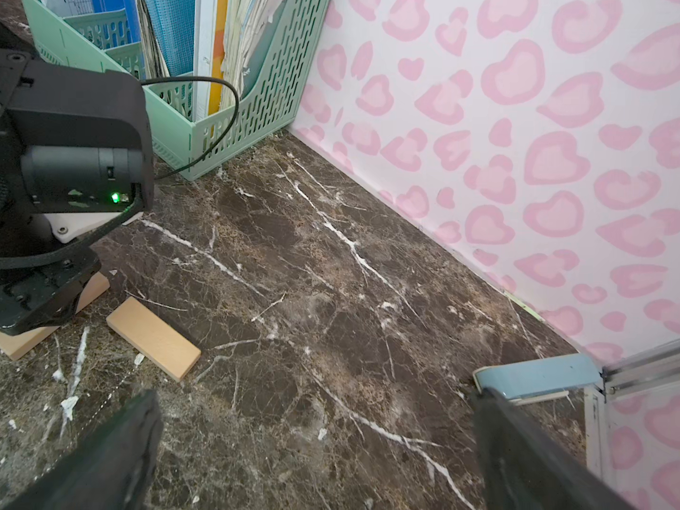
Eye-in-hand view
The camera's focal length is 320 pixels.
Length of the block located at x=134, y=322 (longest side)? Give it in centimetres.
9.2
